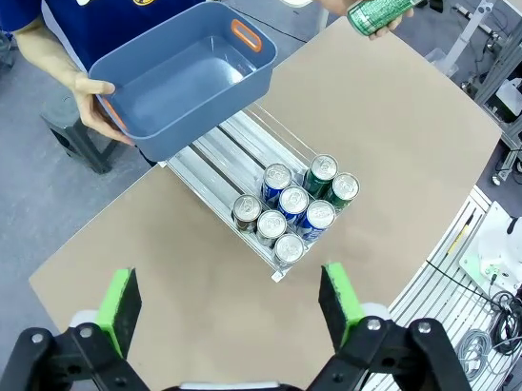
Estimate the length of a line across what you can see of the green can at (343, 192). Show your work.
Actual span ≈ 4.7 cm
Edges: (332, 181), (350, 200)
Span in pixels = √((350 - 332)² + (200 - 181)²) = 26 px
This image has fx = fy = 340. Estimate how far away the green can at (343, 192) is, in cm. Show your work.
Distance from the camera = focal length × actual span / span in pixels = 340 × 4.7 / 26 = 61.5 cm
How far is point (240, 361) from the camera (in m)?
0.62
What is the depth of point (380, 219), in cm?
71.0
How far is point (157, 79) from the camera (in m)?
0.63
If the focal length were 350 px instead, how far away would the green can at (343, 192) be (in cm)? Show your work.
Distance from the camera = focal length × actual span / span in pixels = 350 × 4.7 / 26 = 63.3 cm
